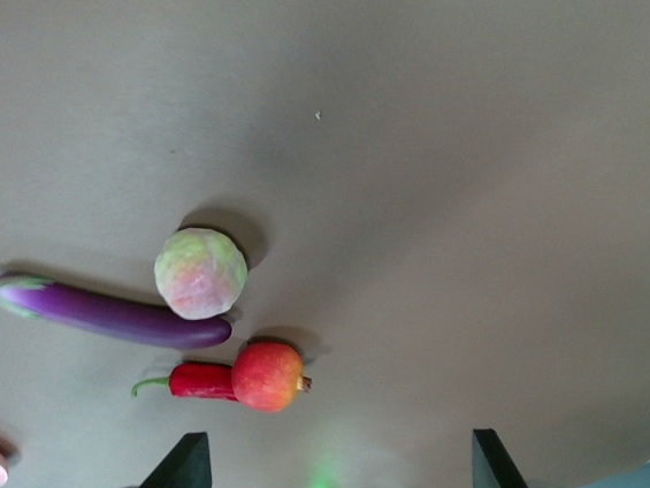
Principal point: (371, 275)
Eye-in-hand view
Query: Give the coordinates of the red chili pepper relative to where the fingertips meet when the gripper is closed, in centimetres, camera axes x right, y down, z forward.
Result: [-19.8, 6.5, 36.7]
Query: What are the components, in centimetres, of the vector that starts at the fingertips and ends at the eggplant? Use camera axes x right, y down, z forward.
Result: [-31.8, -4.0, 26.0]
